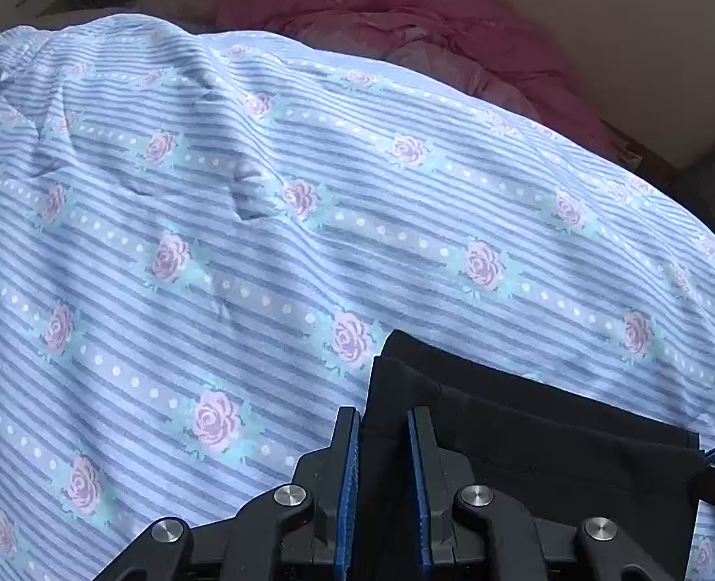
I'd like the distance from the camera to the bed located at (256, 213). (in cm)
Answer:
It's roughly 17.1cm from the lens.
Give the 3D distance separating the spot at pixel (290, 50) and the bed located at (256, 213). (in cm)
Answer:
They're about 14.5cm apart.
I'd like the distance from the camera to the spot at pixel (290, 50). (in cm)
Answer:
I'd estimate 23.8cm.
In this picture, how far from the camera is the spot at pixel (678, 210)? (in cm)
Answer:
Approximately 22.0cm.
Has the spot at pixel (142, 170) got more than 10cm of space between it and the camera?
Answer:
Yes.
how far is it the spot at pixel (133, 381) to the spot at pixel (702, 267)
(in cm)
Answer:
Straight line: 31.2cm.
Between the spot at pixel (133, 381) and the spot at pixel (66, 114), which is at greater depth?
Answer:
Looks like the spot at pixel (66, 114).
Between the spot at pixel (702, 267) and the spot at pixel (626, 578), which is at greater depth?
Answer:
The spot at pixel (702, 267) is deeper.
